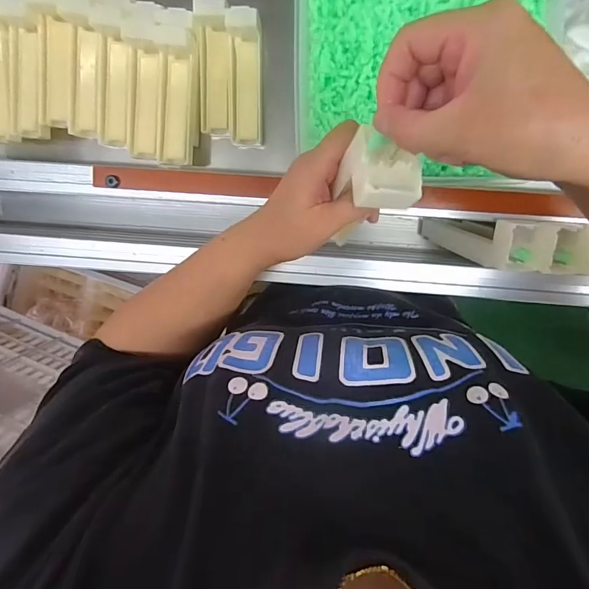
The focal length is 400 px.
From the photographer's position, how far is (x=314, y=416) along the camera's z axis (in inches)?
9.66

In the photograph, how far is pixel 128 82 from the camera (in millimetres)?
438

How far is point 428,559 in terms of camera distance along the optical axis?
0.191m

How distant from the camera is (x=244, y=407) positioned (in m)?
0.242

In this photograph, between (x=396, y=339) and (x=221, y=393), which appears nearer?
(x=221, y=393)

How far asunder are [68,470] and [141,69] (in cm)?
41.2

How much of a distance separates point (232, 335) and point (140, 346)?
82 mm

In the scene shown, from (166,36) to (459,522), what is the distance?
0.480 m

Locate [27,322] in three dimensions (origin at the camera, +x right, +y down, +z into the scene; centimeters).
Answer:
(-48.9, 4.8, 76.1)

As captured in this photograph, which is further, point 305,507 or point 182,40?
point 182,40

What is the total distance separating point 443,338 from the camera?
28.5cm

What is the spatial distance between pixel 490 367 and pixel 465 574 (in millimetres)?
114

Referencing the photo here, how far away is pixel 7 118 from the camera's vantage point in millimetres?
459

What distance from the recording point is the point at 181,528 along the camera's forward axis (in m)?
0.191

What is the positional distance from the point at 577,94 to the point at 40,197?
612 mm

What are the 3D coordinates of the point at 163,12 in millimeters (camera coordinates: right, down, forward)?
(-139, -303, 406)

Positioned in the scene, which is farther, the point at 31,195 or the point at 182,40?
the point at 31,195

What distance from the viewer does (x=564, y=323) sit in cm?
112.0

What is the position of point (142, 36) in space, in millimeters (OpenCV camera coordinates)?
(-159, -272, 402)

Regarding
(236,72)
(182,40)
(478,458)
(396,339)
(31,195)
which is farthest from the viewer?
(31,195)

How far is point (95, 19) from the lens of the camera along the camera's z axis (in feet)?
1.314

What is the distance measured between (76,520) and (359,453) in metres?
0.138

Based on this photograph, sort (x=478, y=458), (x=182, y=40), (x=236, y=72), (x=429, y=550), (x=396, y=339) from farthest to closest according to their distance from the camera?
(x=236, y=72), (x=182, y=40), (x=396, y=339), (x=478, y=458), (x=429, y=550)
